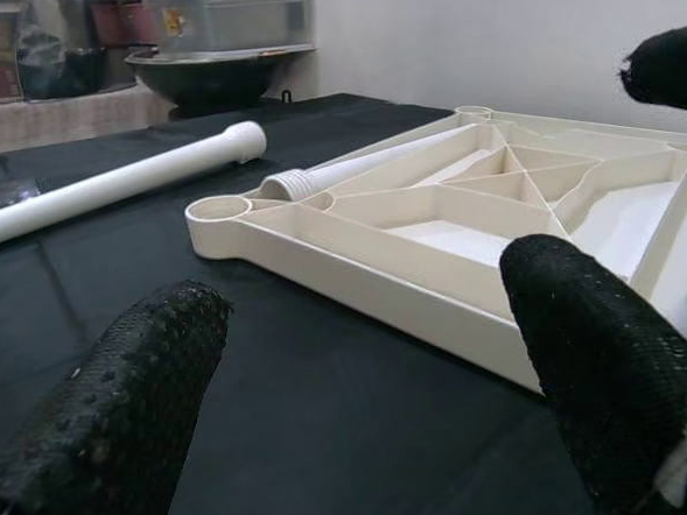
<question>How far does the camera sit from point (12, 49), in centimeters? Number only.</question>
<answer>99.3</answer>
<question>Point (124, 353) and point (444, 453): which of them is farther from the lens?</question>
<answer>point (444, 453)</answer>
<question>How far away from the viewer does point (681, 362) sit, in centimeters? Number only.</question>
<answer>6.1</answer>
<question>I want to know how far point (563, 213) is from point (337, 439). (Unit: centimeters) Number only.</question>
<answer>28.3</answer>
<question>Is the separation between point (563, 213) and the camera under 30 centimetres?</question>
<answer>Nope</answer>
